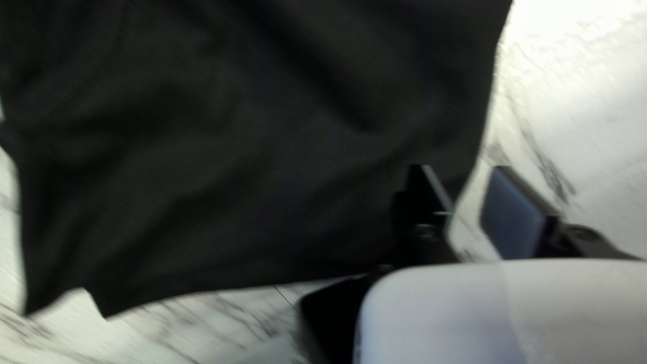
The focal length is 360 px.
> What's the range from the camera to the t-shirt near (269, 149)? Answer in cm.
21.2 cm
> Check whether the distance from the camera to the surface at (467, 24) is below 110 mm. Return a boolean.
False
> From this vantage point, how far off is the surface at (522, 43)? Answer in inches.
7.6 in
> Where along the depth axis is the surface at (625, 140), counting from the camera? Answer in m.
0.226 m
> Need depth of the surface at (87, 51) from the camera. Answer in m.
0.180 m
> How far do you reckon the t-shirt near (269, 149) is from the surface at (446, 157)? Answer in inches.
4.3 in
